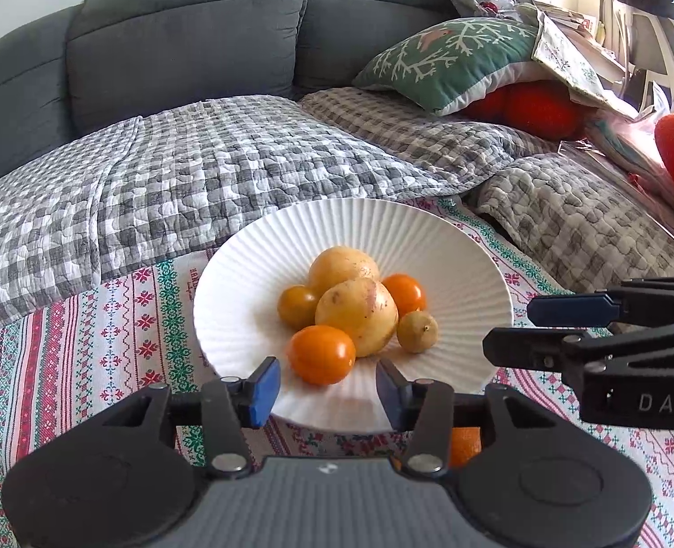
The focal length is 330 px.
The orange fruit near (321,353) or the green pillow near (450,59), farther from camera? the green pillow
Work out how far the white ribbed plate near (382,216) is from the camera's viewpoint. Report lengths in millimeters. 288 mm
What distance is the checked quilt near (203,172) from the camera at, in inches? 12.2 in
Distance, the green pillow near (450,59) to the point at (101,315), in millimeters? 544 mm
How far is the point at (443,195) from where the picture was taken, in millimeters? 353 mm
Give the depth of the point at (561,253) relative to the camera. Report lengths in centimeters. 28.9 cm
